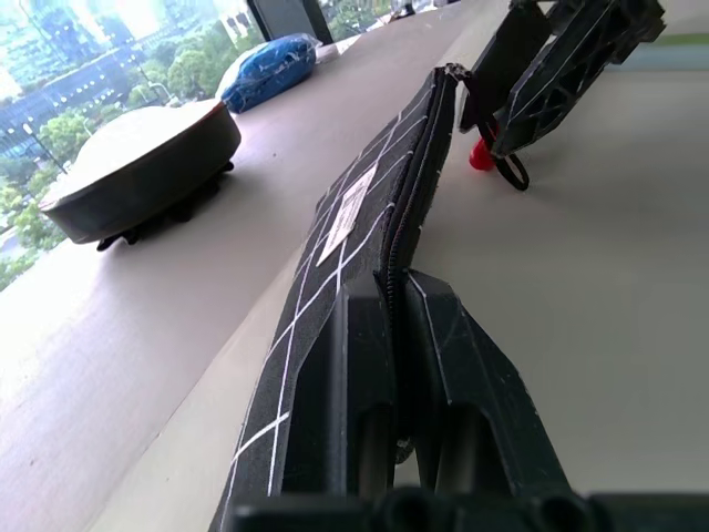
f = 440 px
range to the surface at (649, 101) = 24.2 cm
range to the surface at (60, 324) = 34.3 cm
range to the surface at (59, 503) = 19.8 cm
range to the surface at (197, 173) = 37.2 cm
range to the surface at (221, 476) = 17.4 cm
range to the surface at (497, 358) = 6.8 cm
